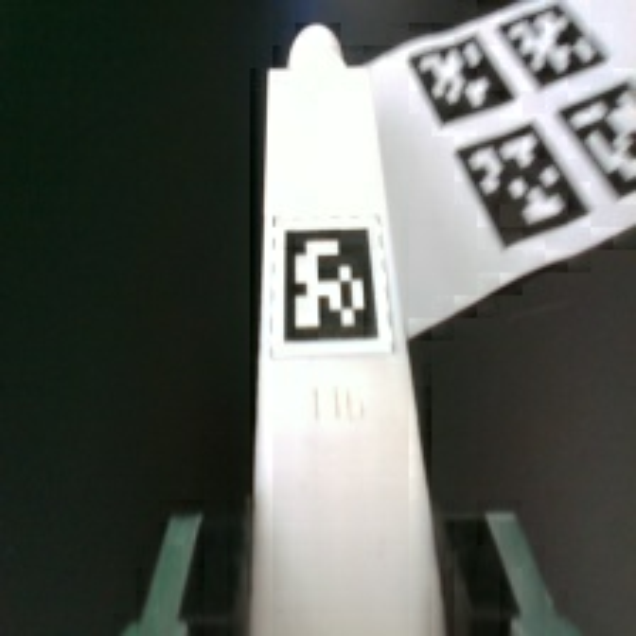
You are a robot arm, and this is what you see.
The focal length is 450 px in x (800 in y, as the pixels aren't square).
What's the camera's distance to the spot at pixel 95,69? Use meters. Use a full sentence.
Measured from the camera, the spot at pixel 95,69 is 0.319 metres away.
Compared with the spot at pixel 461,126, is the spot at pixel 543,367 closer to the camera? (yes/no)
yes
Depth reading at the spot at pixel 46,467? Use meters. Use a full sentence.
The camera is separated from the spot at pixel 46,467 by 0.181 metres.
Depth reading at the spot at pixel 95,296? Use meters. Use a full sentence.
The range from the camera to the spot at pixel 95,296 is 0.219 metres.
